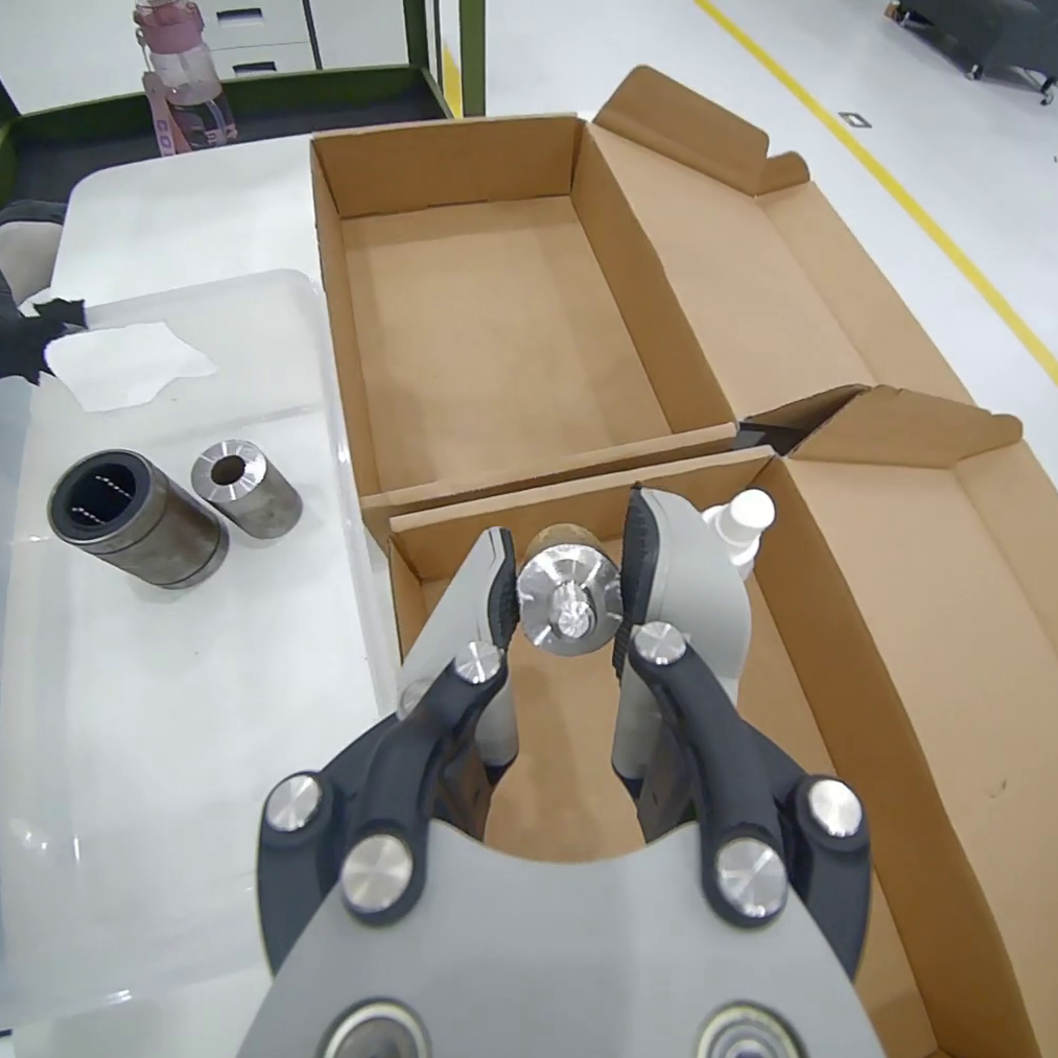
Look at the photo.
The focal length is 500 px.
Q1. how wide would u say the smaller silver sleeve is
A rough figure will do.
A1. 4 cm.

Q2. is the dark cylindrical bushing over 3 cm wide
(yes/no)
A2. Yes.

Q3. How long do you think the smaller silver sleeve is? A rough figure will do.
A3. 6 cm.

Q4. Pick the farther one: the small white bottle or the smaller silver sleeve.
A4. The smaller silver sleeve.

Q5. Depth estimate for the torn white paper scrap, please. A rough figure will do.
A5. 26 cm.

